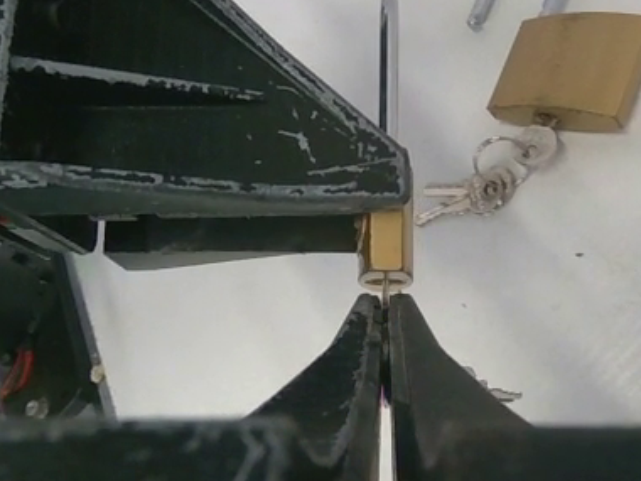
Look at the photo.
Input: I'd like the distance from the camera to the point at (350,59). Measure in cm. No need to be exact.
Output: From the viewpoint of this photo, the point at (350,59) is 36 cm away.
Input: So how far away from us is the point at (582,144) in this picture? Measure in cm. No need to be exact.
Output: The camera sees the point at (582,144) at a depth of 24 cm.
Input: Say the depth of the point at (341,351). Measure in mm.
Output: From the viewpoint of this photo, the point at (341,351) is 107 mm away.
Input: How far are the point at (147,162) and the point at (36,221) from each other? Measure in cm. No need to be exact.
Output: From the point at (147,162) to the point at (36,221) it is 3 cm.
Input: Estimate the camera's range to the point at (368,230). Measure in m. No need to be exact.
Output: The camera sees the point at (368,230) at a depth of 0.14 m.
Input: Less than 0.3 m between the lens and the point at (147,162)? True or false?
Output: true
